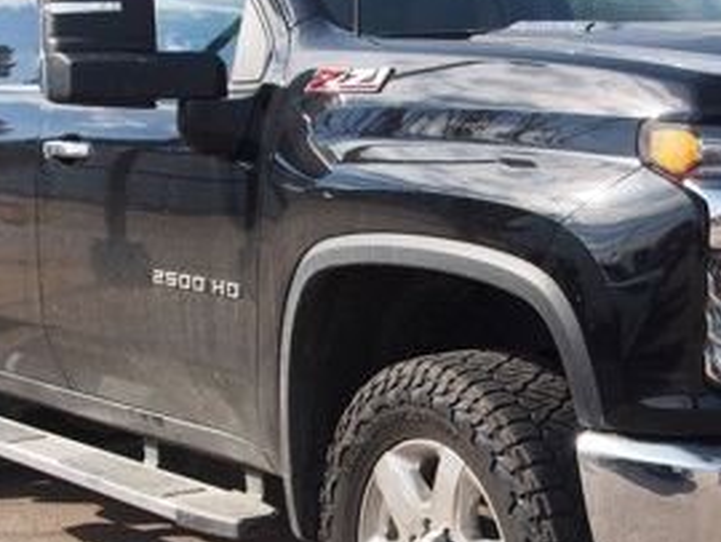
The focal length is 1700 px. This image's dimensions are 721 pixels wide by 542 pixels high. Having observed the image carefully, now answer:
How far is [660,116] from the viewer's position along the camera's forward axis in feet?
10.3

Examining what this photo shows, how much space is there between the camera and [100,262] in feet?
15.5

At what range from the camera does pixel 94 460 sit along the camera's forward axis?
4.86m

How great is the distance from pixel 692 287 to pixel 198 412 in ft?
5.76

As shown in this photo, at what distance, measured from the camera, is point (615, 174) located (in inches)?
126

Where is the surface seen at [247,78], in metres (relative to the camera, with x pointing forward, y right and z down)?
(4.22, -0.27, -0.47)

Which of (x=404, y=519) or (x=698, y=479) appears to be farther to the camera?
(x=404, y=519)

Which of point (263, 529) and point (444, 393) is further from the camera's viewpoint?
point (263, 529)

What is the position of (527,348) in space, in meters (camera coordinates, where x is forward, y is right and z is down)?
(3.80, 0.37, 0.17)

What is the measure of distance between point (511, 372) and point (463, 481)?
26 centimetres

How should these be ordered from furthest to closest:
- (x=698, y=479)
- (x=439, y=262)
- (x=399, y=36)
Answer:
(x=399, y=36), (x=439, y=262), (x=698, y=479)

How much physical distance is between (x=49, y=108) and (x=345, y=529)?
1738mm

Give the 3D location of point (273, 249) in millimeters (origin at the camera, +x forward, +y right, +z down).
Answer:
(4034, -202, -50)

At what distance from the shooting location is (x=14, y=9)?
5.63 m

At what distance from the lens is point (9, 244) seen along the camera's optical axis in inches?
204

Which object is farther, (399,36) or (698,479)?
(399,36)

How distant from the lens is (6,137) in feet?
16.9

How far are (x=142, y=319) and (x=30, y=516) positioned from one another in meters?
1.85

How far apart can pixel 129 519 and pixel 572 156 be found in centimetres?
320

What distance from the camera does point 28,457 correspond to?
16.5ft

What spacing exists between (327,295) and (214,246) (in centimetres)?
42

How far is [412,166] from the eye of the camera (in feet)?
11.9

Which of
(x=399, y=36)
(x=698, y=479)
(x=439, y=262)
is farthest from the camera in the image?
(x=399, y=36)
